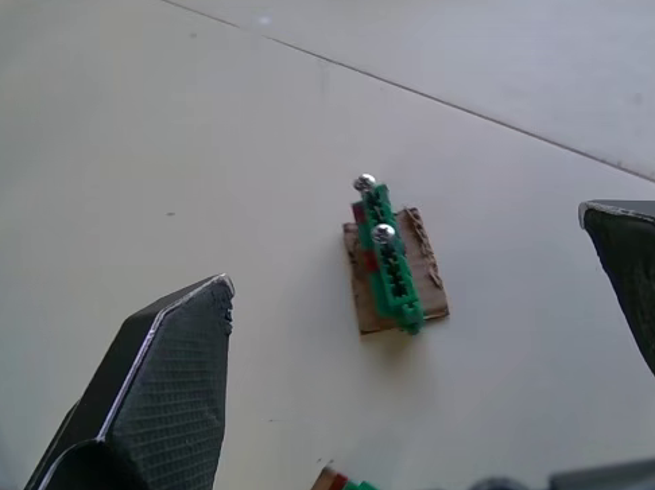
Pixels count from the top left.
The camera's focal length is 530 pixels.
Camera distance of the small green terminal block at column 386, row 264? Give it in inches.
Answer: 5.9 inches
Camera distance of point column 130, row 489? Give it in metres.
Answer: 0.065 metres
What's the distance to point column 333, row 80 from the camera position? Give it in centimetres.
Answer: 20.4 centimetres
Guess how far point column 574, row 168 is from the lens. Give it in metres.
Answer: 0.163 metres
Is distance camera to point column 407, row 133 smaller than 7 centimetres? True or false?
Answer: false
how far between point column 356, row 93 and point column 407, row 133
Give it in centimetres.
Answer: 2.9 centimetres
